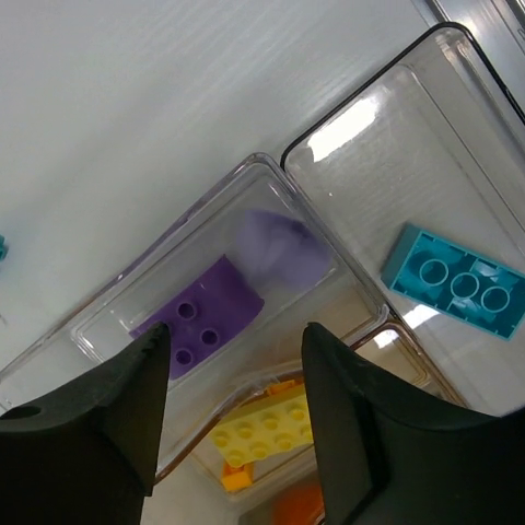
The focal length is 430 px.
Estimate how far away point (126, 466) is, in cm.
8.4
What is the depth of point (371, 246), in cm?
22.0
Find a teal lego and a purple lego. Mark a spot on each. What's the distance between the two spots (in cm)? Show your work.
Teal lego: at (431, 270), depth ≈ 20.2 cm
Purple lego: at (208, 314), depth ≈ 19.4 cm
Offset in the image plane ≈ 10.6 cm
Depth offset = 20.2 - 19.4 = 0.8 cm
Distance = √(offset in the image plane² + depth offset²) = √(10.6² + 0.8²) = 10.6 cm
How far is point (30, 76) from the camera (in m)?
0.21
